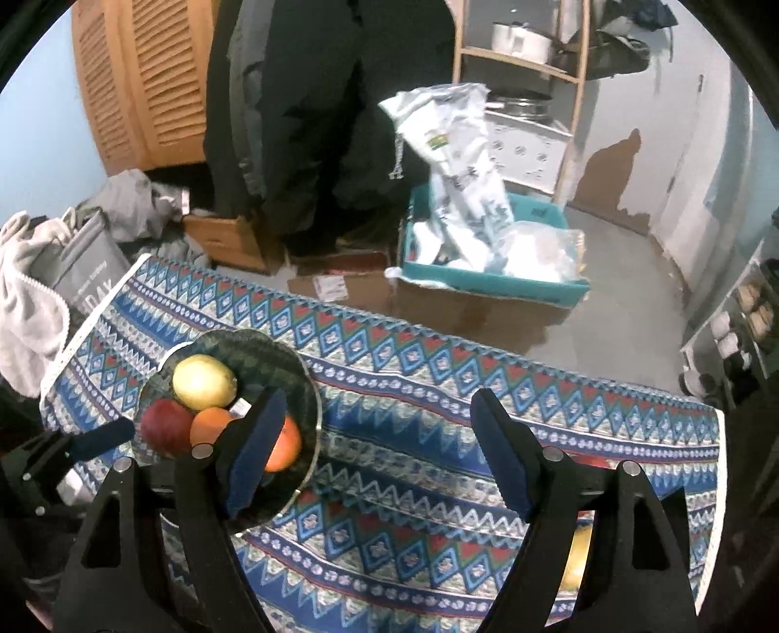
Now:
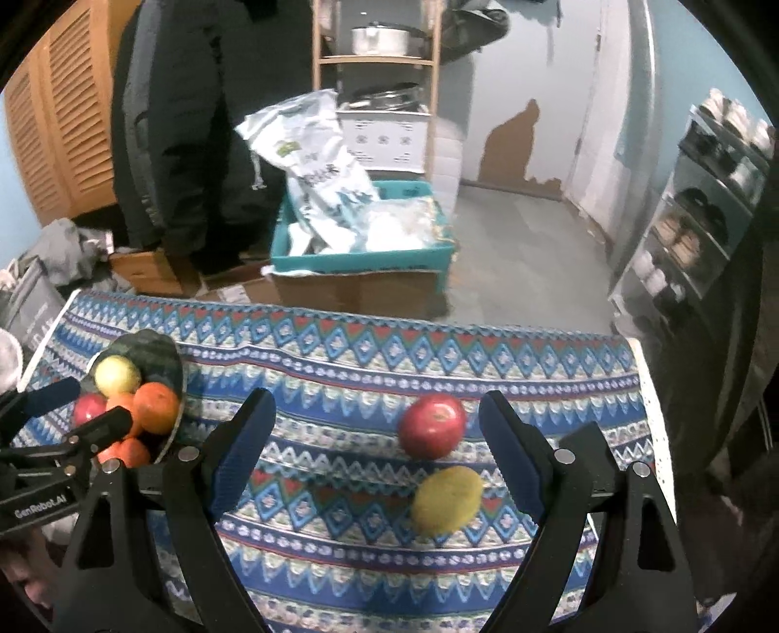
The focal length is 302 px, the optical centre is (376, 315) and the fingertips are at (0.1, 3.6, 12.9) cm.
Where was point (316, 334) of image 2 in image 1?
[476, 372]
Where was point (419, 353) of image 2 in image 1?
[571, 408]
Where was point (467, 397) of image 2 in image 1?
[602, 456]
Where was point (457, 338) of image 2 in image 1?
[604, 396]
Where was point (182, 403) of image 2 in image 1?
[307, 435]
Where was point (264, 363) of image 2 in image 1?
[420, 402]
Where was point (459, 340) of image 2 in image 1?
[605, 397]
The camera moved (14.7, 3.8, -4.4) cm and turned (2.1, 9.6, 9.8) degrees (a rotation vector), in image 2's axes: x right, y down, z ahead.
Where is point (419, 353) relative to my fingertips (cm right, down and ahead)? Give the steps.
Match in image 1: (571, 408)
Lens distortion: too large to triangulate
Depth ≈ 37.3 cm
Right of the camera = (x - centre x) · depth / focal length = (419 - 376) · 37.3 / 302 = 5.3 cm
Down from the camera = (y - centre y) · depth / focal length = (353 - 315) · 37.3 / 302 = 4.7 cm
Offset = (right, down, depth) - fingertips = (5.3, 4.7, 37.3) - (0.1, 3.6, 12.9) = (5.2, 1.1, 24.4) cm
Between the fingers? no
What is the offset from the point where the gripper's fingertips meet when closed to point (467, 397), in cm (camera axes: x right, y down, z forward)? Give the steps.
Match in image 1: (602, 456)
Lens distortion: too large to triangulate
Depth ≈ 34.6 cm
Right of the camera ≈ 11.1 cm
Down from the camera ≈ 10.1 cm
Offset = (right, down, depth) - fingertips = (11.1, 10.1, 34.6) - (0.1, 3.6, 12.9) = (11.0, 6.5, 21.7) cm
Between the fingers? no
